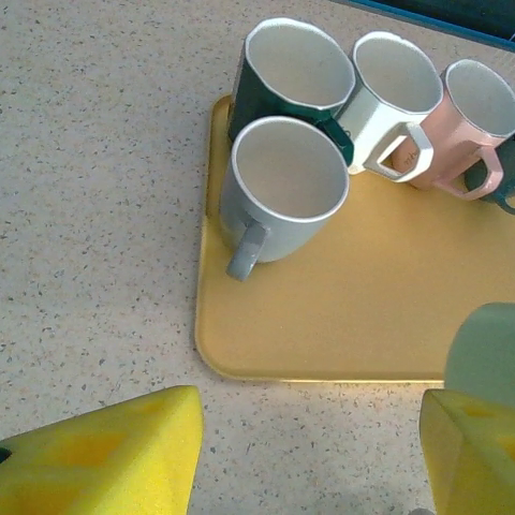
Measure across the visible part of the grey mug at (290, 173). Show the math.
Physical size ≈ 9.5 cm
Endpoints: (223, 224), (331, 142)
Size in pixels = sqrt((331 - 223)^2 + (224 - 142)^2) = 136 px
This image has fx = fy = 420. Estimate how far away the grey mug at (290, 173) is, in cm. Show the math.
Depth = focal length * physical size / size in pixels = 420 * 9.5 / 136 = 29.3 cm
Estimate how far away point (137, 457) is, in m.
0.062
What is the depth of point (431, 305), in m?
0.393
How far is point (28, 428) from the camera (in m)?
0.253
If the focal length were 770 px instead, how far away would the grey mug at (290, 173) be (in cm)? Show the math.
Depth = focal length * physical size / size in pixels = 770 * 9.5 / 136 = 53.8 cm
